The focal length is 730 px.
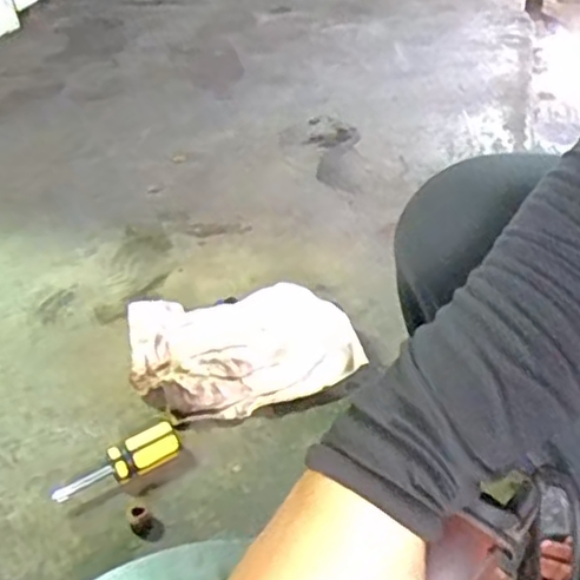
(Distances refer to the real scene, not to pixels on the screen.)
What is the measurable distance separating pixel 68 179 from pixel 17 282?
19.1 centimetres

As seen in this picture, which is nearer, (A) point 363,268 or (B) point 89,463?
(B) point 89,463

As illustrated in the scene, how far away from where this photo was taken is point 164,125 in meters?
0.93

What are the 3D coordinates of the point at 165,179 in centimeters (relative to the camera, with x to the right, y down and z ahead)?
(-13.8, -12.3, 81.3)

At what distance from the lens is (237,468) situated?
1.582 ft

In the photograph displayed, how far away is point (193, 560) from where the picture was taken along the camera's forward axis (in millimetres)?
382

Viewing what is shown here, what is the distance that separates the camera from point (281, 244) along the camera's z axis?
68.4 centimetres

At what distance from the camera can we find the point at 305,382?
52.4 cm

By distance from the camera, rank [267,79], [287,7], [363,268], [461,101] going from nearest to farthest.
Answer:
1. [363,268]
2. [461,101]
3. [267,79]
4. [287,7]

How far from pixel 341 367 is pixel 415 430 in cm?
26.3

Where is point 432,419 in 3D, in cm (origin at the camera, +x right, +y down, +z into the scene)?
(5.2, 4.7, 26.9)

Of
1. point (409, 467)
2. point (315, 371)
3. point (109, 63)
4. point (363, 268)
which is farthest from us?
point (109, 63)

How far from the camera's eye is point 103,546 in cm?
45.0

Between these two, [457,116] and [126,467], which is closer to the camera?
[126,467]

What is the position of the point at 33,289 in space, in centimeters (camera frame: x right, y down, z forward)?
(-22.9, -0.1, 66.5)

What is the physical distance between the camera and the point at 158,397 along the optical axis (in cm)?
52.5

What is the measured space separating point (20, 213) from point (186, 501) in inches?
17.34

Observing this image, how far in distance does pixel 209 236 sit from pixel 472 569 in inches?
18.73

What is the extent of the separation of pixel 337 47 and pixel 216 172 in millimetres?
420

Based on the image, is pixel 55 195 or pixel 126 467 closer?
pixel 126 467

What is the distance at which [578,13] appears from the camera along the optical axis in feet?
6.14

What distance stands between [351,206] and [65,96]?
52.6 centimetres

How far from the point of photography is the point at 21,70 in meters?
1.13
